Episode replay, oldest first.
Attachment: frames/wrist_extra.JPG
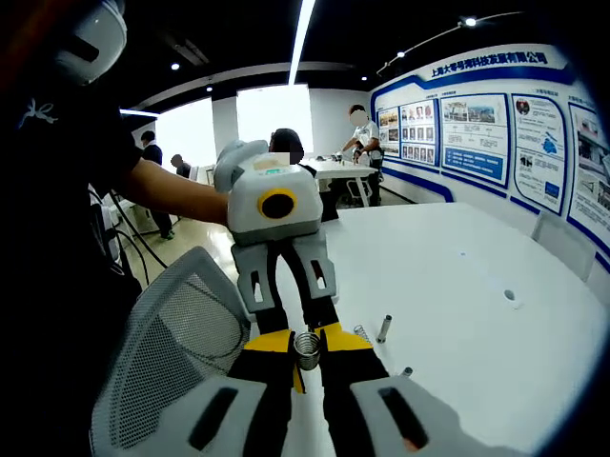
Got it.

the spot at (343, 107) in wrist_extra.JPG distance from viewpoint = 4.09m
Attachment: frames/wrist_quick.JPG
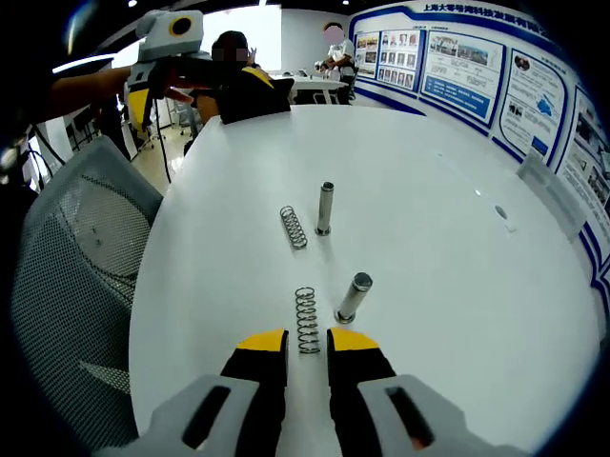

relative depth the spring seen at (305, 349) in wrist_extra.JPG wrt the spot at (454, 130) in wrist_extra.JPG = -1.81m
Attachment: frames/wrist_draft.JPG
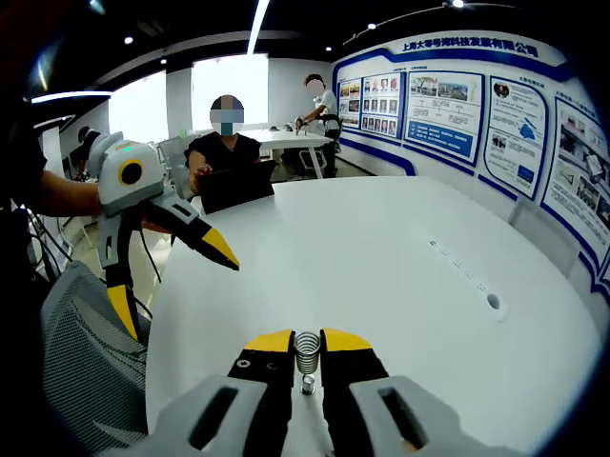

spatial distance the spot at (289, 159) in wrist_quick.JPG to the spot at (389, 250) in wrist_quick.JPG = 0.23m
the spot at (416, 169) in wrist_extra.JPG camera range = 3.06m
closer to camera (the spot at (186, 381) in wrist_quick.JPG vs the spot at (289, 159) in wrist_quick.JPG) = the spot at (186, 381) in wrist_quick.JPG
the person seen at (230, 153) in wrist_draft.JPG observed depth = 0.91m
